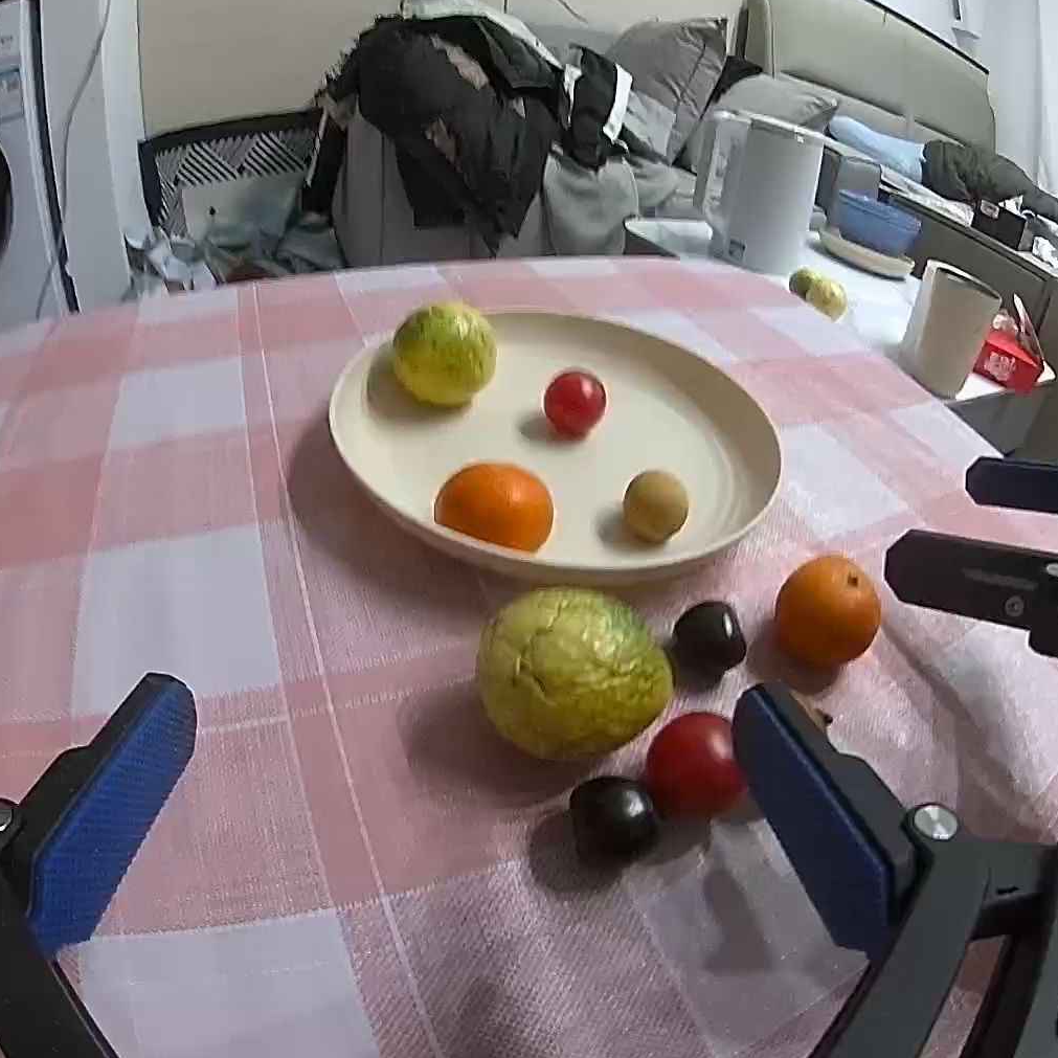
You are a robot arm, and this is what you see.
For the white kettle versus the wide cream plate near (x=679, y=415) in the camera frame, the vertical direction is up.
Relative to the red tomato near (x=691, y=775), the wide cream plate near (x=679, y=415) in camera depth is farther.
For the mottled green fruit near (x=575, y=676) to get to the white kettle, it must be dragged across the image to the right.
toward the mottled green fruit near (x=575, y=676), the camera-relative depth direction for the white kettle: closer
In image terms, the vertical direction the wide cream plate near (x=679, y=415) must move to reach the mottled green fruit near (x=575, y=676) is down.
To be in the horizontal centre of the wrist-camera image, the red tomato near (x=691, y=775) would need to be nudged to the left.
